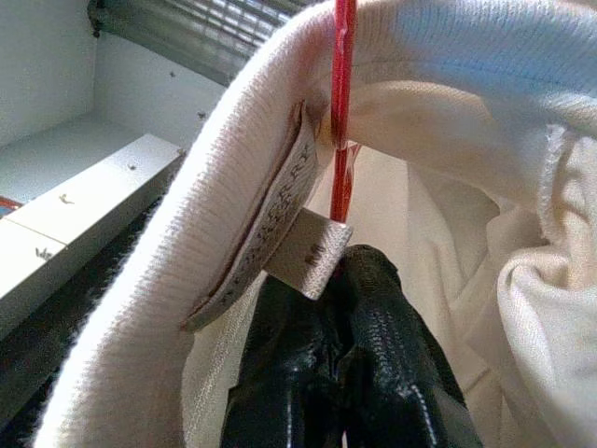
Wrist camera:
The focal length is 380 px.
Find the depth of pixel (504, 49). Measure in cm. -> About 6.7 centimetres
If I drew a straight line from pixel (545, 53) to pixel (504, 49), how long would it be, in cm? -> About 0.7 centimetres
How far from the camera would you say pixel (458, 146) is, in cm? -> About 9.2 centimetres
